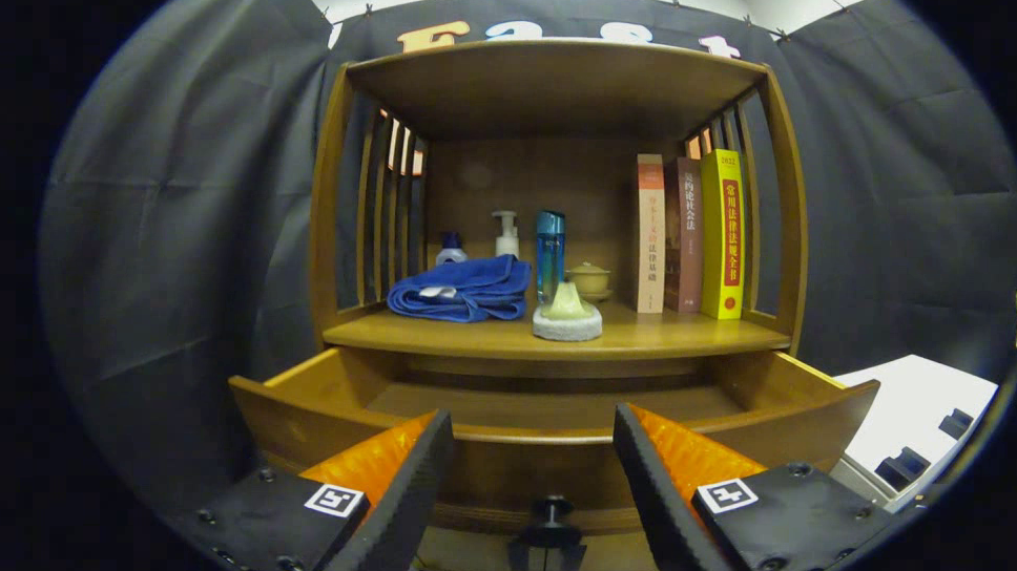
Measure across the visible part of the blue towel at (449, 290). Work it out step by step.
Physical span ≈ 19.8 cm
Edge pixels: (389, 294), (528, 286)
Apparent span = √((528 - 389)² + (294 - 286)²) = 139 px
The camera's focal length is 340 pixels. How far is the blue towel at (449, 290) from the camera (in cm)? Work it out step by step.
Depth = focal length × physical span / apparent span = 340 × 19.8 / 139 = 48.4 cm
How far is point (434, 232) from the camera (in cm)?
71.2
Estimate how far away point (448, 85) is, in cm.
43.4
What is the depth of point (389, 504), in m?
0.067
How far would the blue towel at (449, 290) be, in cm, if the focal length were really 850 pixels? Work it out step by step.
Depth = focal length × physical span / apparent span = 850 × 19.8 / 139 = 121.1 cm
